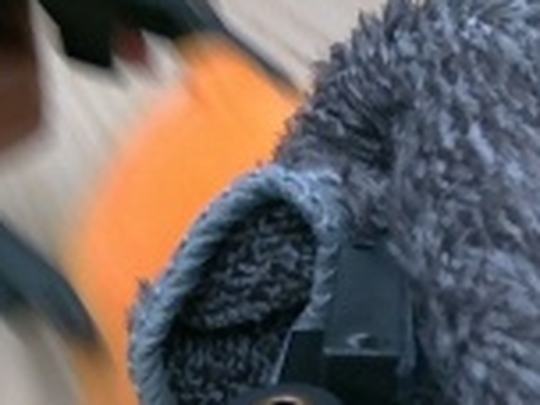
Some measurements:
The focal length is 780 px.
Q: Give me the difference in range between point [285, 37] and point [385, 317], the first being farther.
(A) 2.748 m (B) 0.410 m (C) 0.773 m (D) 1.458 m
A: (B) 0.410 m
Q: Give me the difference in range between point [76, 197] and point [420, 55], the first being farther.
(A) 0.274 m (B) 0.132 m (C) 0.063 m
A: (A) 0.274 m
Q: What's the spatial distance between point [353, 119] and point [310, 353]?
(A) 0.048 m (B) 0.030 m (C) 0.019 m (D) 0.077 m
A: (B) 0.030 m
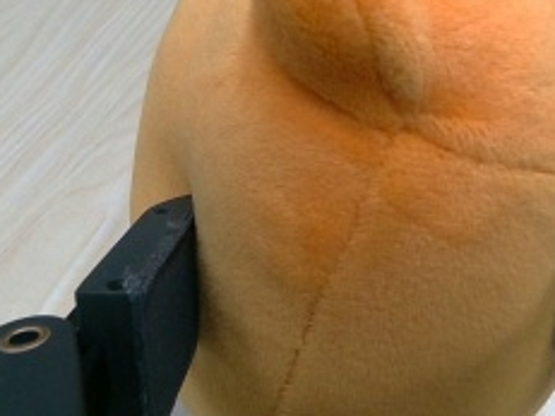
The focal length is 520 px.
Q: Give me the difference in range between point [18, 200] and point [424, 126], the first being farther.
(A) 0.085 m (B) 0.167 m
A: (B) 0.167 m
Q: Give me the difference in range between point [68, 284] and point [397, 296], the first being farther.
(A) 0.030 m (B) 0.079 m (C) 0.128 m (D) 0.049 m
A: (C) 0.128 m
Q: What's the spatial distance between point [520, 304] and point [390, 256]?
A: 0.022 m
